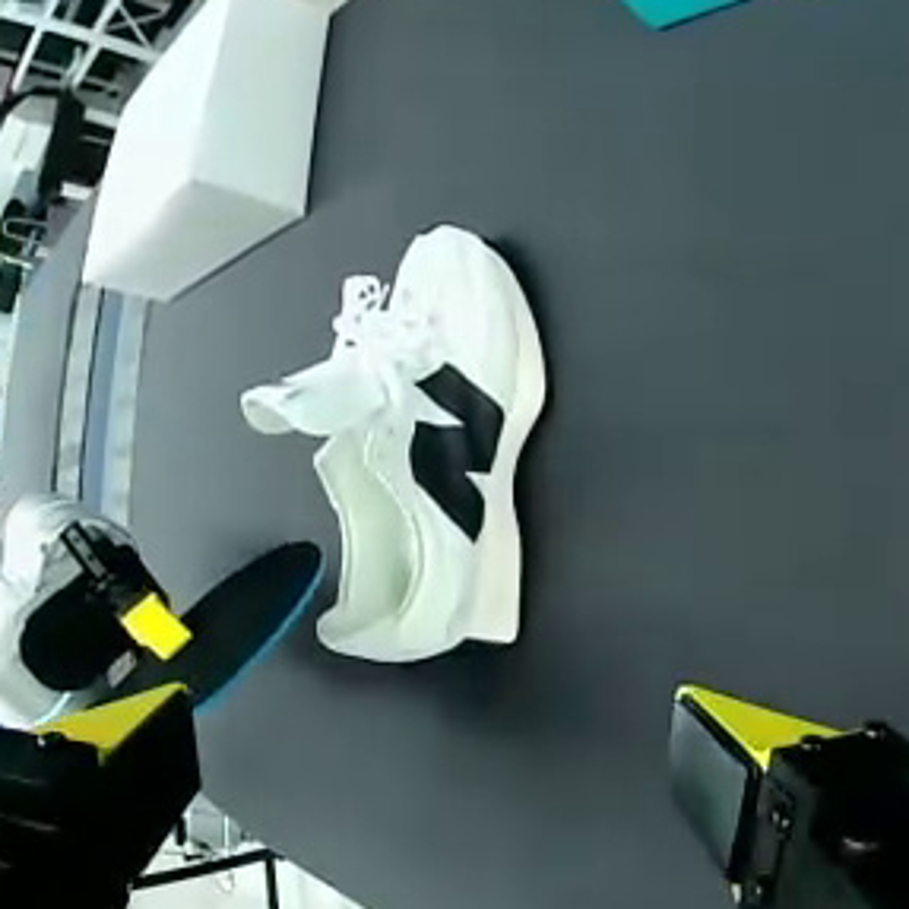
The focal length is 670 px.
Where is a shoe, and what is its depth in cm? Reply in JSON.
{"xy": [422, 403], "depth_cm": 39.5}
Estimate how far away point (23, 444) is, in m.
1.826
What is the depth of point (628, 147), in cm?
39.2
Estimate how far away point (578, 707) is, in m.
0.382
